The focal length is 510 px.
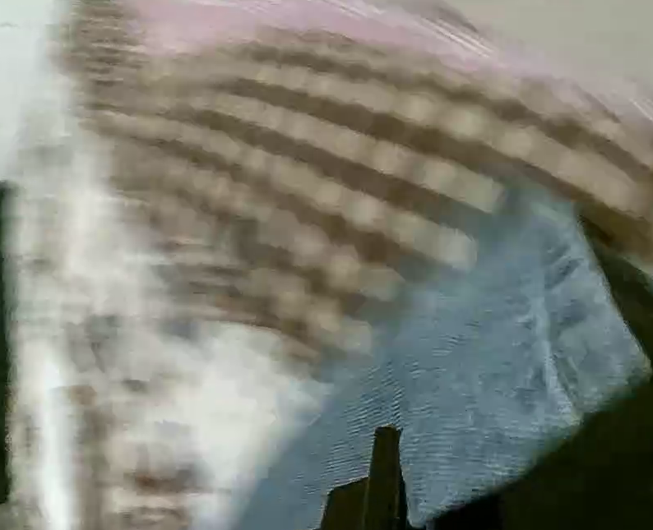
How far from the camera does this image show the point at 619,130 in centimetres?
10.4

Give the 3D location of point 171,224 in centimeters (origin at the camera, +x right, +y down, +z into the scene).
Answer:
(-8.3, -2.2, 26.0)

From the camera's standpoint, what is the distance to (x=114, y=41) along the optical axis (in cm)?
44.2

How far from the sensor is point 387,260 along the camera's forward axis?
0.496 feet

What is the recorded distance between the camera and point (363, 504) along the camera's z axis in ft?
0.270

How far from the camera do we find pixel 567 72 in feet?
0.377

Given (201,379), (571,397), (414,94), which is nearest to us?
(571,397)

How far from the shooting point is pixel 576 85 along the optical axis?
0.113 metres

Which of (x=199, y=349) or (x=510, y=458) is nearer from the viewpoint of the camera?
(x=510, y=458)

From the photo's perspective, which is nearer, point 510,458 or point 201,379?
point 510,458

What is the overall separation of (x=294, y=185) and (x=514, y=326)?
0.113 metres

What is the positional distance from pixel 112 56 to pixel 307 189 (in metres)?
0.368

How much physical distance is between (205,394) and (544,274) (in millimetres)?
166

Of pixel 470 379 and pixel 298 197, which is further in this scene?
pixel 298 197

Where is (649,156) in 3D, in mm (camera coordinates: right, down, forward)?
(74, -27, 98)

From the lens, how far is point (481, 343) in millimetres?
102

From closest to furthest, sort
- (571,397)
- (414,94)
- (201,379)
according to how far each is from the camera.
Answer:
(571,397) < (414,94) < (201,379)

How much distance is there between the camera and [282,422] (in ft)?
0.577

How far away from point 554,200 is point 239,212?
0.137 metres

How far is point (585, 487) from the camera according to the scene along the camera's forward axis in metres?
0.090

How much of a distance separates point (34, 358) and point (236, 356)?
349 millimetres

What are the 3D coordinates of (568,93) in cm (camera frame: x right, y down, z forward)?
(6.0, -4.6, 11.4)

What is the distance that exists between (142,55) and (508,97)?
32.4cm
